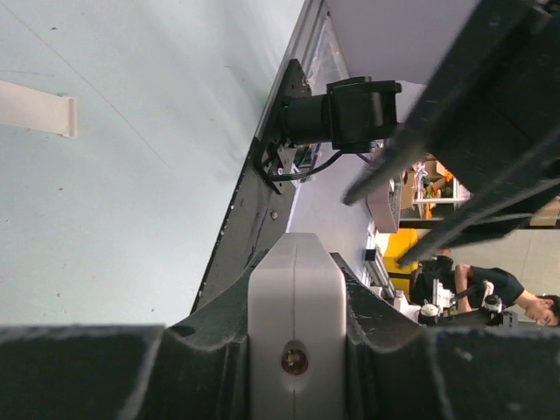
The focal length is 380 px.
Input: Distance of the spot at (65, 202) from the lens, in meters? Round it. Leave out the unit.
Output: 0.25
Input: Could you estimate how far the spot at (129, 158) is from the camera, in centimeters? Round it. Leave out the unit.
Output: 30
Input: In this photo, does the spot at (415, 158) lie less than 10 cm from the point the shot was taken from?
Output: no
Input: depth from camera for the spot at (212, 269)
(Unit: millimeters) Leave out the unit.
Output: 381
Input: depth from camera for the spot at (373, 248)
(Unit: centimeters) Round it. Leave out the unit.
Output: 93
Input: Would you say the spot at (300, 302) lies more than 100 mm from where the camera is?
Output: no
